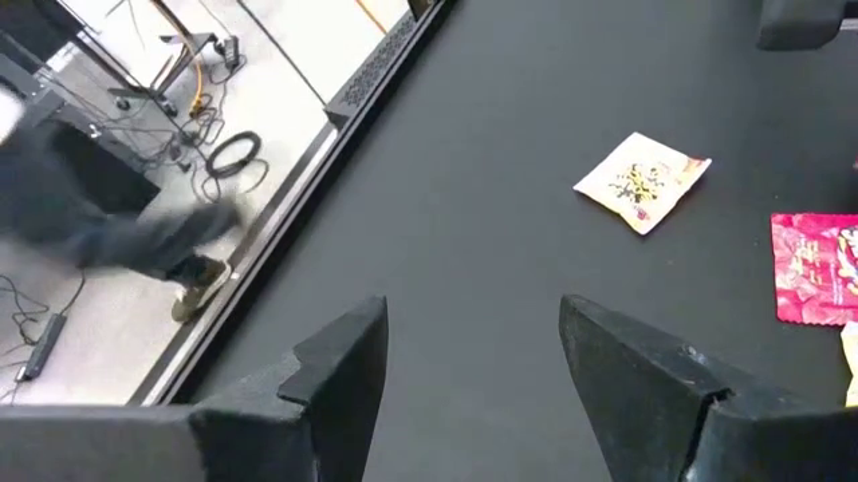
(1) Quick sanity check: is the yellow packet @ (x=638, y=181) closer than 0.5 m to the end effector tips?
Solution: yes
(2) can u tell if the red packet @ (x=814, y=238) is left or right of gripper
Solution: right
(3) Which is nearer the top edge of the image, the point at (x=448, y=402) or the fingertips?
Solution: the fingertips
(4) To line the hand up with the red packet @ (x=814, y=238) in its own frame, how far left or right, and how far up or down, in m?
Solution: right: 0.256 m; down: 0.043 m
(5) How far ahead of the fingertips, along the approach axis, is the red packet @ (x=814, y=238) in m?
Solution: 0.189 m
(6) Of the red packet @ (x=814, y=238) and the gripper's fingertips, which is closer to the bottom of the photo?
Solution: the gripper's fingertips
